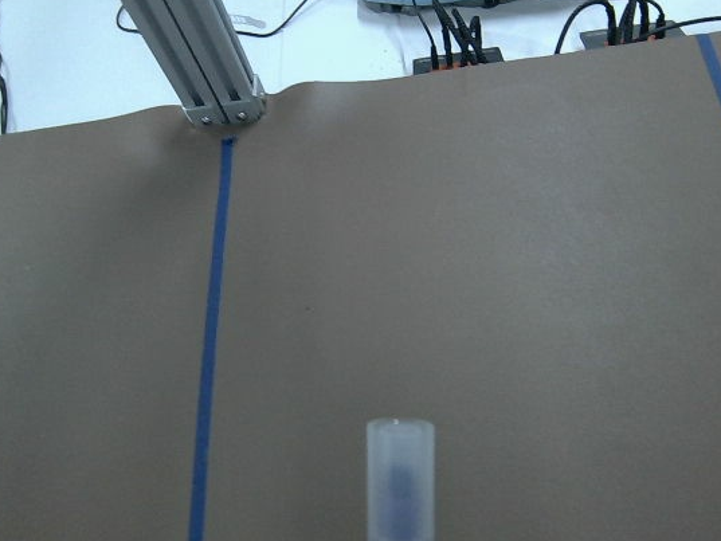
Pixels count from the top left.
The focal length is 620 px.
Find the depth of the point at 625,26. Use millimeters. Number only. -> 596
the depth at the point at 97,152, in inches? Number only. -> 22.2
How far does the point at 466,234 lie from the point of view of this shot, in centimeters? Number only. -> 46.0
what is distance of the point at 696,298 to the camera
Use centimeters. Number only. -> 40.9
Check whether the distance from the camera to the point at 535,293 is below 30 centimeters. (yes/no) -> No.
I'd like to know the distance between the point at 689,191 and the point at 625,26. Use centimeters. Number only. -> 23.5
